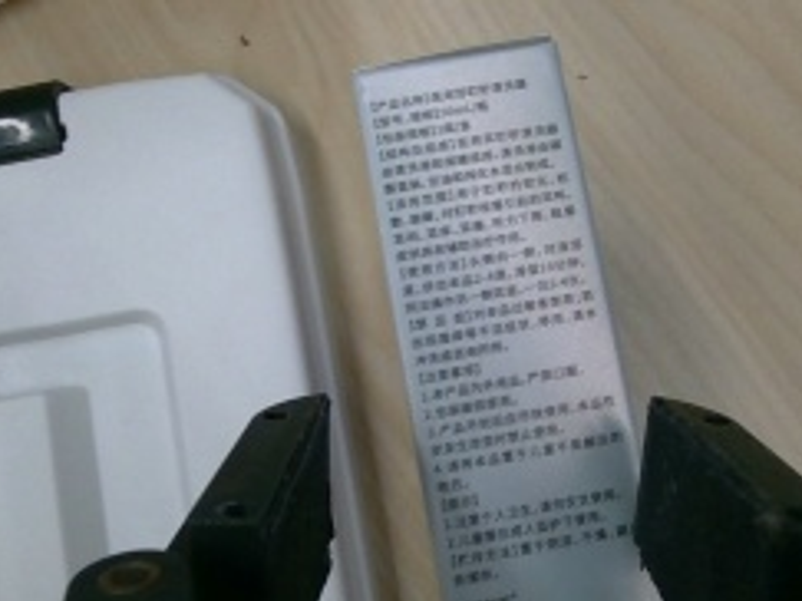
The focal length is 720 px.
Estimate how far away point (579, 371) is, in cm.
11.7
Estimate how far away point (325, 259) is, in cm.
21.0
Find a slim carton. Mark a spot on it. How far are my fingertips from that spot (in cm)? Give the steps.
Where the fingertips would meet: pixel (471, 437), depth: about 11.2 cm
Slim carton: pixel (523, 411), depth: about 11.7 cm
Forward = object depth - fingertip depth = 11.7 - 11.2 = 0.5 cm
Right of the fingertips: about 0.9 cm
Down from the fingertips: about -0.4 cm
Total distance = sqrt(forward^2 + right^2 + down^2) = sqrt(0.5^2 + 0.9^2 + (-0.4)^2) = 1.1 cm
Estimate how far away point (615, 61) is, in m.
0.215
